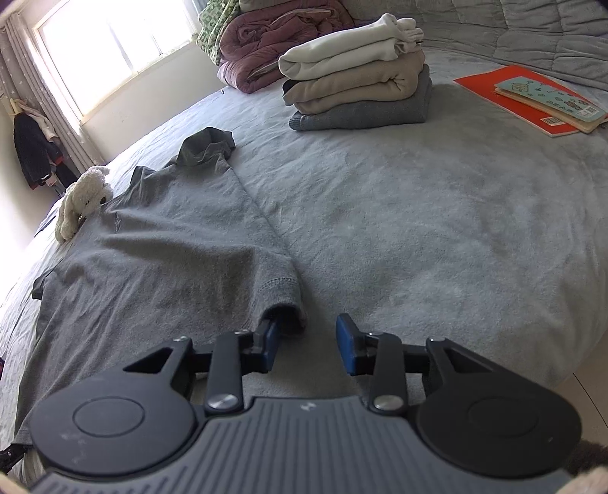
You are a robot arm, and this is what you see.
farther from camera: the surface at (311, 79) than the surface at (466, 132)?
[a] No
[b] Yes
b
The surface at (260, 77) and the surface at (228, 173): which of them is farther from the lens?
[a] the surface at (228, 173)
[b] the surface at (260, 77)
b
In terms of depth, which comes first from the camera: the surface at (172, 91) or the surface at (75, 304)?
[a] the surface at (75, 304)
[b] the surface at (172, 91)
a
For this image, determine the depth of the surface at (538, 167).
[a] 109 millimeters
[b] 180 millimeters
b
